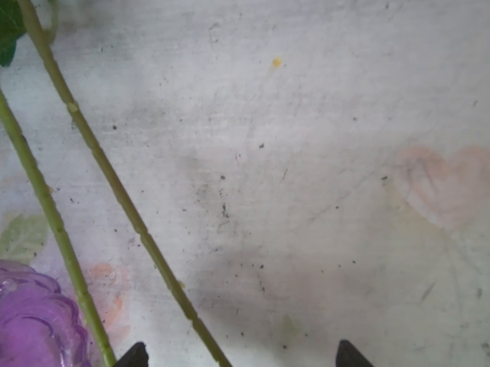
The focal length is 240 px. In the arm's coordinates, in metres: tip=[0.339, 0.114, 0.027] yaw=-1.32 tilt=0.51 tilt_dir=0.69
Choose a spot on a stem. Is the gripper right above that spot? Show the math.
Stem: at (128, 211)
Spot straight below the gripper: (252, 325)
Error right in the picture ≈ -0.071 m
Error up in the picture ≈ 0.052 m
Picture right, in the arm's axes = (cos(yaw), sin(yaw)) = (cos(-1.32), sin(-1.32)) = (0.248, -0.969)
Picture up, in the arm's axes = (-sin(yaw), cos(yaw)) = (0.969, 0.248)
Move = error right × picture right + error up × picture up = -0.071 × (0.248, -0.969) + 0.052 × (0.969, 0.248) = (0.033, 0.082) m
Goal = tip + move = (0.339, 0.114) + (0.033, 0.082) = (0.372, 0.196) m
Length of the move = √(0.033² + 0.082²) = 0.088 m
Lined up (within 0.02 m)? 0.088 ≥ 0.02, so no
